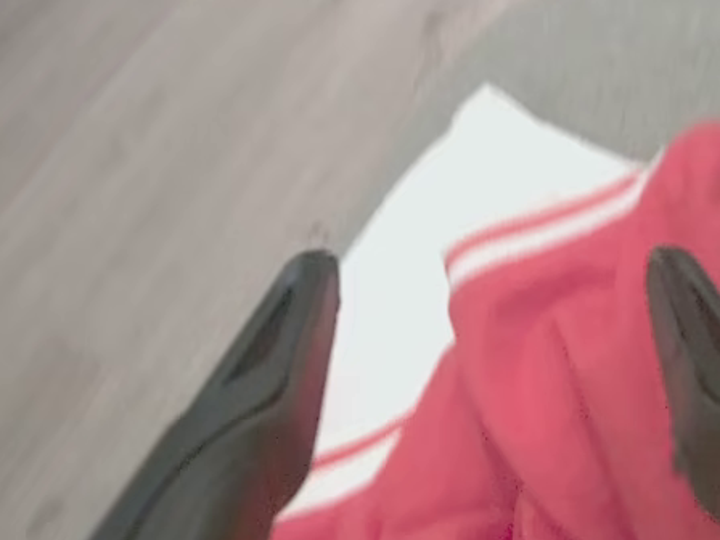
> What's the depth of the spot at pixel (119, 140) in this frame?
0.994 meters
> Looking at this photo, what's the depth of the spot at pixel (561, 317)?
0.128 meters
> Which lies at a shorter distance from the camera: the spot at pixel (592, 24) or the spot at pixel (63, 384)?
The spot at pixel (592, 24)
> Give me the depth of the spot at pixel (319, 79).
0.908 meters
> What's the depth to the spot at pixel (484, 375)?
0.128 meters
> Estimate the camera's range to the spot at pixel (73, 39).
1.177 meters
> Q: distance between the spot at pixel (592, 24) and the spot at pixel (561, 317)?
0.162 meters
